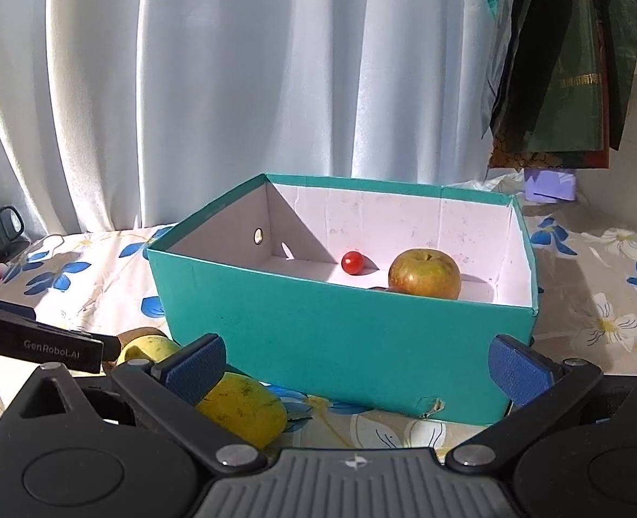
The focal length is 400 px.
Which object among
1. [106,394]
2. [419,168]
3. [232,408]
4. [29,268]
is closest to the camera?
[106,394]

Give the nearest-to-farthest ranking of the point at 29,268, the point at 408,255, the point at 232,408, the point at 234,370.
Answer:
the point at 232,408 < the point at 234,370 < the point at 408,255 < the point at 29,268

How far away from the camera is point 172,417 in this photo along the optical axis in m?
0.068

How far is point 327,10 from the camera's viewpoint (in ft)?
1.686

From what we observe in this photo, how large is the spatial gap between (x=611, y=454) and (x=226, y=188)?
0.635m

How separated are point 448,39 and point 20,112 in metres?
0.707

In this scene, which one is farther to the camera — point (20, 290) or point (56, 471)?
point (20, 290)

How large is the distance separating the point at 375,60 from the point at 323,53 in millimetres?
83

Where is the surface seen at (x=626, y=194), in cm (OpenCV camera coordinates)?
(49.7, -10.1, 50.8)

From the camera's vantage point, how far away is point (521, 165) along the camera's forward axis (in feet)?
1.613

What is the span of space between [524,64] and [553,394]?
438 mm

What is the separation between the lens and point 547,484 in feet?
0.146

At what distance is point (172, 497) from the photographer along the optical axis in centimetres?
4.7

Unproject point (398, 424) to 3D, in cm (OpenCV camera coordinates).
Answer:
(5.6, 12.2, 27.4)

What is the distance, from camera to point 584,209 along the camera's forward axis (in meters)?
0.579

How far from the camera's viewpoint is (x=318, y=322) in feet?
0.866

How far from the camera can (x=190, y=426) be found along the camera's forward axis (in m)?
0.066

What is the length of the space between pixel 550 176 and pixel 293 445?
1.480 ft

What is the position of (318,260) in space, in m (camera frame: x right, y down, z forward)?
(0.000, 0.002, 0.496)

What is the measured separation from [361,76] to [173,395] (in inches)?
23.67

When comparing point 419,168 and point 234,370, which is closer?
point 234,370

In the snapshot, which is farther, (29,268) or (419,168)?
(419,168)

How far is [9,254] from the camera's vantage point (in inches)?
22.15
